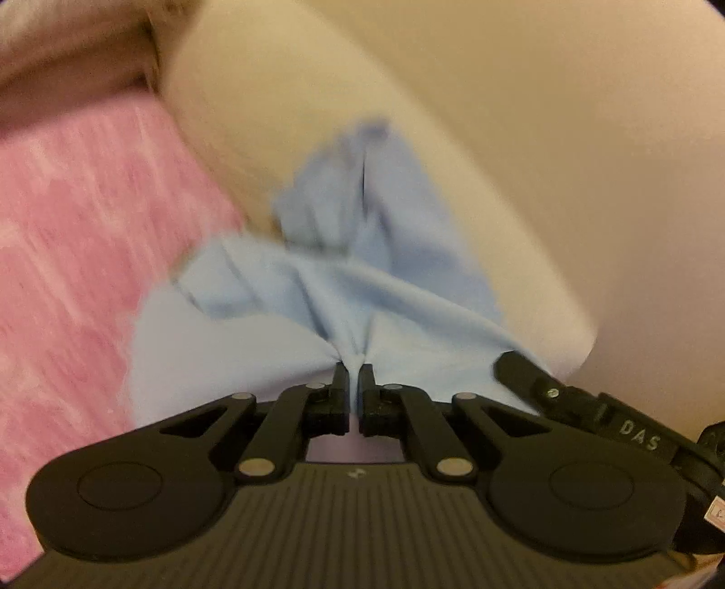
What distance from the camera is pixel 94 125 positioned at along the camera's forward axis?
39.7 cm

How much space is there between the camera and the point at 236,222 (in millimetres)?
510

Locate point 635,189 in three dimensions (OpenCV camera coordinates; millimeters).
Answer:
(464, -169, 403)

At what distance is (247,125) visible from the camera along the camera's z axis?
1.543 feet

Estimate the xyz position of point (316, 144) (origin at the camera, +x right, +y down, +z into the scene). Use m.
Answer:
(-0.057, -0.206, 0.443)

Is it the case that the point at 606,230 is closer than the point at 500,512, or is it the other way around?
the point at 500,512

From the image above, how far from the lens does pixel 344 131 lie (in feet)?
1.41

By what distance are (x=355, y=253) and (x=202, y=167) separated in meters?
0.33

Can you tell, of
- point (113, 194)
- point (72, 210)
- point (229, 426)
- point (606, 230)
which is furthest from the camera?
point (606, 230)

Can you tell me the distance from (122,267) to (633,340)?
857 mm

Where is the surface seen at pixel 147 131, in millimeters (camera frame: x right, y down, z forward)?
(-370, -284, 469)

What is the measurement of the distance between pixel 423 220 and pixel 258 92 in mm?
333

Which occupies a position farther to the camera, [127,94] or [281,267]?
[127,94]

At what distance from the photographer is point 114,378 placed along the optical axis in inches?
11.24

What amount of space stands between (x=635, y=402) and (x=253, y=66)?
3.244 ft

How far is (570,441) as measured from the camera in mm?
61

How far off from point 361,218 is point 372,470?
1.215 feet

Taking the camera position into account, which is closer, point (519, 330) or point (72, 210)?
point (72, 210)

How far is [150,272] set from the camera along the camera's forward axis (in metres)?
0.38

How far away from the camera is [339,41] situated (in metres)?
0.45

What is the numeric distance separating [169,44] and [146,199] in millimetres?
353

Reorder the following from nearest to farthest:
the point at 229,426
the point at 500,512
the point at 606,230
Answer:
the point at 500,512 < the point at 229,426 < the point at 606,230

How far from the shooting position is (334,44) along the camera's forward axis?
0.44 m
